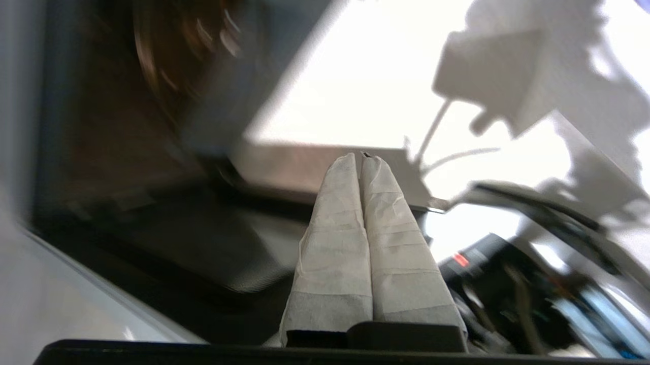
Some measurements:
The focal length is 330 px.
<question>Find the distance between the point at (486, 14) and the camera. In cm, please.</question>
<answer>30.4 cm</answer>
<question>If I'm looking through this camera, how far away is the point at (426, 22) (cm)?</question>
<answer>33.7 cm</answer>
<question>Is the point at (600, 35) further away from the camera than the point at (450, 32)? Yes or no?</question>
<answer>No</answer>
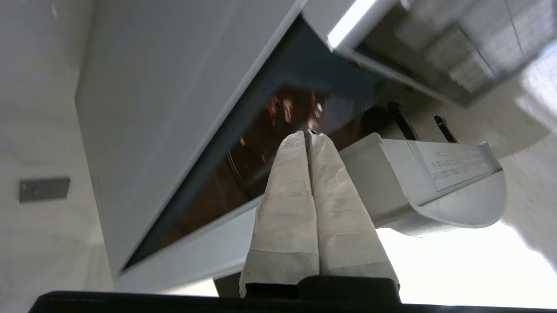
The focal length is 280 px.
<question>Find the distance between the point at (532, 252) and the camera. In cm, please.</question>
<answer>28.0 cm</answer>
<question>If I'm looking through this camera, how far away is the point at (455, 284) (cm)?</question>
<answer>32.7 cm</answer>
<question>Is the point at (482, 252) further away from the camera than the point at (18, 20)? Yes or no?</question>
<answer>No</answer>
